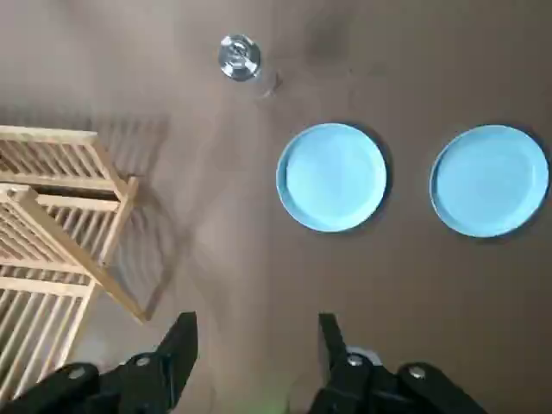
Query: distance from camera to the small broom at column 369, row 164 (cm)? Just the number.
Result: No small broom visible.
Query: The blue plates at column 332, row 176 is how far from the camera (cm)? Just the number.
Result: 58.7
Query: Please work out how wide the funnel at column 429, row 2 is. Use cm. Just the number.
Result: No funnel visible.
